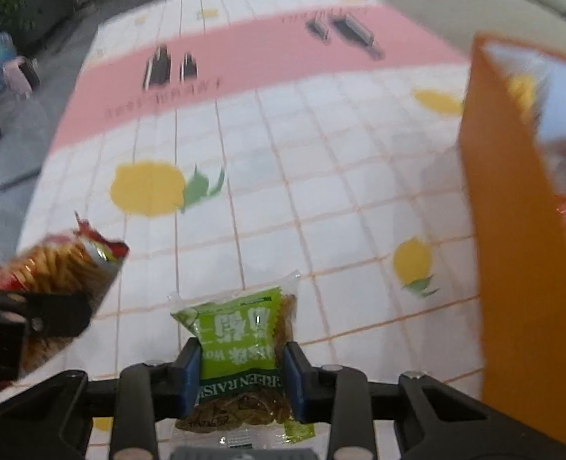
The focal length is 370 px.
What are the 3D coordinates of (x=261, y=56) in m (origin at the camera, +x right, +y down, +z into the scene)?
(-0.025, -0.245, 0.492)

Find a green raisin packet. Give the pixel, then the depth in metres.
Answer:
(245, 338), 0.132 metres

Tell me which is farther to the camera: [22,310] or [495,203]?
[495,203]

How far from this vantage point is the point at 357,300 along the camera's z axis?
0.793 feet

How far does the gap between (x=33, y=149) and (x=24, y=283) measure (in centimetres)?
148.2

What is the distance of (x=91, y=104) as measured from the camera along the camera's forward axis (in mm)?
490

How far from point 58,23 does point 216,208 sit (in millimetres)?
3498

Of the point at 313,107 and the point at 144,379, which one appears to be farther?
the point at 313,107

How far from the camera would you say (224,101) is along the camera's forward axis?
1.379 ft

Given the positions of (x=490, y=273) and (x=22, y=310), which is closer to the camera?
(x=22, y=310)

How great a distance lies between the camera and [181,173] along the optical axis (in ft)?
1.133

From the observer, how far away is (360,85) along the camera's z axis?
0.414 meters

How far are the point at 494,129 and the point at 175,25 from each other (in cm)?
67.0

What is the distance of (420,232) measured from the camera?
271 millimetres

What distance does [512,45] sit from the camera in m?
0.240

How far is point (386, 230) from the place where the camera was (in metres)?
0.275

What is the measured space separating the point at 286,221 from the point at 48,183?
0.974ft

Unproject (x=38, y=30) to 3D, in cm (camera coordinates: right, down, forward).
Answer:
(-184.7, -163.3, 218.6)
